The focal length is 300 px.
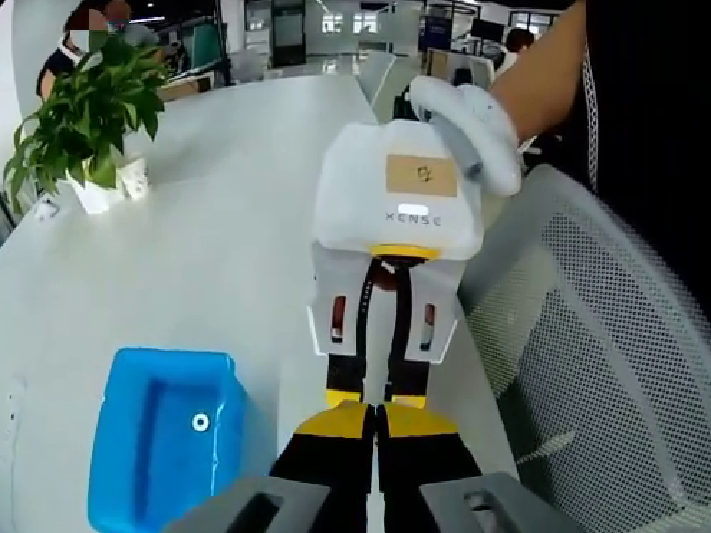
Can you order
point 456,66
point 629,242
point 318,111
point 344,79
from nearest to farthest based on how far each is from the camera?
point 629,242 < point 318,111 < point 344,79 < point 456,66

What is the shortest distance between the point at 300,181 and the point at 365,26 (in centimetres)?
571.7

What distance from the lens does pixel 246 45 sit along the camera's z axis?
14.041 feet

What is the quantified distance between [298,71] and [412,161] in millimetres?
5392

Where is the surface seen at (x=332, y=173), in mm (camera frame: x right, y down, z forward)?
(-9, -36, 114)

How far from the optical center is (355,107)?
2.794ft

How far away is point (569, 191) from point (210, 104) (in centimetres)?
131.7

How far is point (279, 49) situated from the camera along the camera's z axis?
446.6cm

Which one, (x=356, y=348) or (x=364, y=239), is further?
(x=356, y=348)

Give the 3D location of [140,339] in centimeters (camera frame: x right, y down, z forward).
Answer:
(-23.8, 8.0, 26.5)

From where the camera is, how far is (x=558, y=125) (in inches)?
8.48

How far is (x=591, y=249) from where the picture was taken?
199mm

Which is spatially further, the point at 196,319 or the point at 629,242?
the point at 196,319

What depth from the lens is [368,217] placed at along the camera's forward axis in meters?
0.102

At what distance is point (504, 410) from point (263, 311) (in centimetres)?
26.3

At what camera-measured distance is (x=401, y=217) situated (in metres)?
0.099

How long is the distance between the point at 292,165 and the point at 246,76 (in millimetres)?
3524

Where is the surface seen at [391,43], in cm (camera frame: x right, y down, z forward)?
(60.5, -416.3, 451.2)

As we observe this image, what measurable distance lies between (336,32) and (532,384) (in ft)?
19.935

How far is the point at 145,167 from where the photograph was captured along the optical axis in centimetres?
47.0

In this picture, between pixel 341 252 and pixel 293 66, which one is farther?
pixel 293 66

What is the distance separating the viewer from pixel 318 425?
0.290 ft

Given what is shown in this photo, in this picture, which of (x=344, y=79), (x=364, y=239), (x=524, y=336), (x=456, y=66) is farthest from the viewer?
(x=456, y=66)
